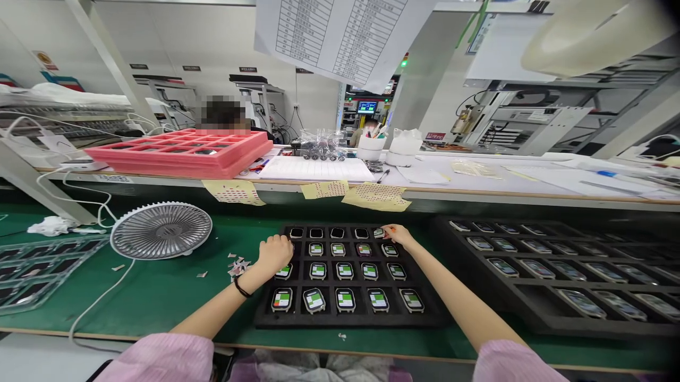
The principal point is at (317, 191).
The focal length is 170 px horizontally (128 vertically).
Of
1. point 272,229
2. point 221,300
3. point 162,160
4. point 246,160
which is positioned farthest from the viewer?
point 272,229

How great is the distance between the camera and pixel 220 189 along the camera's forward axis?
1.553ft

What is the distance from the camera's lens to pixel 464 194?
0.444 metres

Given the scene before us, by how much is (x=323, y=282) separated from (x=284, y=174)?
35.6 centimetres

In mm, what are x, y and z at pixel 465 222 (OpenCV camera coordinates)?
(435, 120, 499)

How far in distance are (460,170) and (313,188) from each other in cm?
50.3

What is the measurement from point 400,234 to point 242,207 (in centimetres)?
58.2

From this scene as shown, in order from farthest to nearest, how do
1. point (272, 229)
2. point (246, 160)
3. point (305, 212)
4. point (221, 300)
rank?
1. point (305, 212)
2. point (272, 229)
3. point (246, 160)
4. point (221, 300)

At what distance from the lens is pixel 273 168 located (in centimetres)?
49.0

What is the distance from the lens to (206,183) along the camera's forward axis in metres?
0.458

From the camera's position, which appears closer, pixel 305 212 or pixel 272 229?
pixel 272 229

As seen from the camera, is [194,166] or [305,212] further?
[305,212]

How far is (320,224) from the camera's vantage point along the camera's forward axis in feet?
1.872

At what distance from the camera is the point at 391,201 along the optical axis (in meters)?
0.469

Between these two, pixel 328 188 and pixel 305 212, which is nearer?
pixel 328 188

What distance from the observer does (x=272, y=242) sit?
0.409 metres

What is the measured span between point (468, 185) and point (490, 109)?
1091mm

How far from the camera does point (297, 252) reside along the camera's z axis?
45.2 centimetres

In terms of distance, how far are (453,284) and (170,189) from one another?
48.66 inches

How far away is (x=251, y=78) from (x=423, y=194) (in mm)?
2253

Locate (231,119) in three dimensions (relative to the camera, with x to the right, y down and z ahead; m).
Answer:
(-0.651, -0.719, 1.264)

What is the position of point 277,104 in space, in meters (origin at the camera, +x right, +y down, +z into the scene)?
(-0.693, -1.982, 2.871)

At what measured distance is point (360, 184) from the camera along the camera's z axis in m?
0.432
